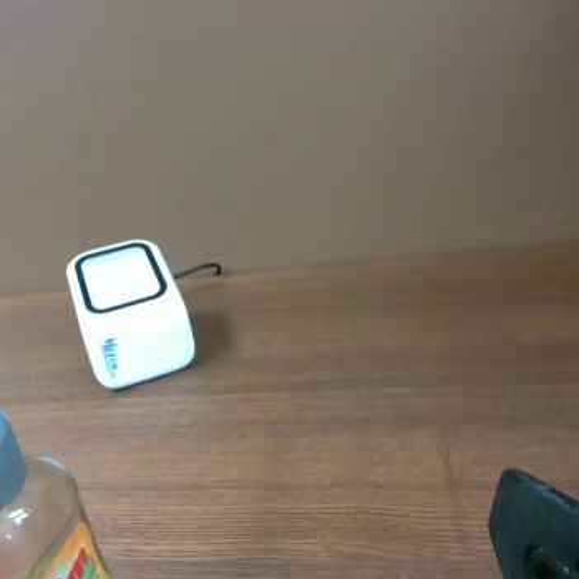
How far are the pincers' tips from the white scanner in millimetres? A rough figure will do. Around 367 mm
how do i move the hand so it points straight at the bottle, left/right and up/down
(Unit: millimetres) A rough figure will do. 63 mm left, 74 mm down
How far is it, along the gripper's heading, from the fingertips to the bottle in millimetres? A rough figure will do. Around 48 mm
